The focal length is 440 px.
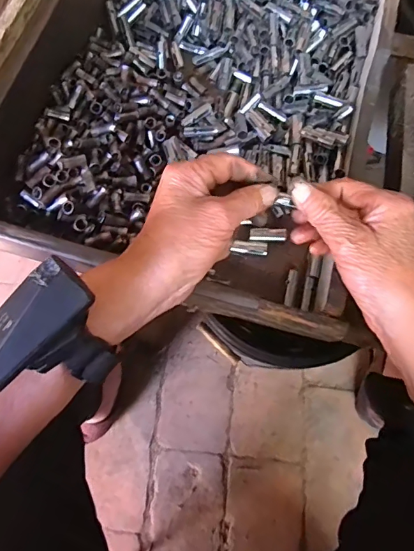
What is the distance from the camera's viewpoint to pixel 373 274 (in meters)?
0.287

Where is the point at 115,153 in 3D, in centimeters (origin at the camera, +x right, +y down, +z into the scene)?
(-9.1, -12.3, 42.8)

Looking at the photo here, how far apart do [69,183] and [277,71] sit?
0.263m

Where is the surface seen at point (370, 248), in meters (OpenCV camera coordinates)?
(0.107, -0.019, 0.292)

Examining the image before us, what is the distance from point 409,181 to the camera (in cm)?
43.3

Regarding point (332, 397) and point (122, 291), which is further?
point (332, 397)

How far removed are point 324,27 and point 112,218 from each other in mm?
331

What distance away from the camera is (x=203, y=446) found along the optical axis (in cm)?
76.2

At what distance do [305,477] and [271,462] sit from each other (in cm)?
5.6

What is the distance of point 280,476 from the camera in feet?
2.463

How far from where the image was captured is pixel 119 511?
0.729 meters

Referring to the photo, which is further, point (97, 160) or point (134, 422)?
point (134, 422)

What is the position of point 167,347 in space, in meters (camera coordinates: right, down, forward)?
(-0.070, 0.120, 0.799)

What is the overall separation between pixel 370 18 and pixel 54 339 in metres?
0.489

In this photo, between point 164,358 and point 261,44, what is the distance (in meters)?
0.531

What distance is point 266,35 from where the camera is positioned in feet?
1.573

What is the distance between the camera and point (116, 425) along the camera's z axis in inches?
30.16

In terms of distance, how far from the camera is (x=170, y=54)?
1.613 ft

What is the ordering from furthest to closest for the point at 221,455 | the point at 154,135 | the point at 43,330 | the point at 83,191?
the point at 221,455 > the point at 154,135 > the point at 83,191 > the point at 43,330

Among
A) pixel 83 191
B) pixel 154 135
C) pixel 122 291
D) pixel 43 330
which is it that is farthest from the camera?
pixel 154 135

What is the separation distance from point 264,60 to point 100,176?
23.8 cm

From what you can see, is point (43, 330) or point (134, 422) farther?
point (134, 422)

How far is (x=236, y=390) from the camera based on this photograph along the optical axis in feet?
2.566
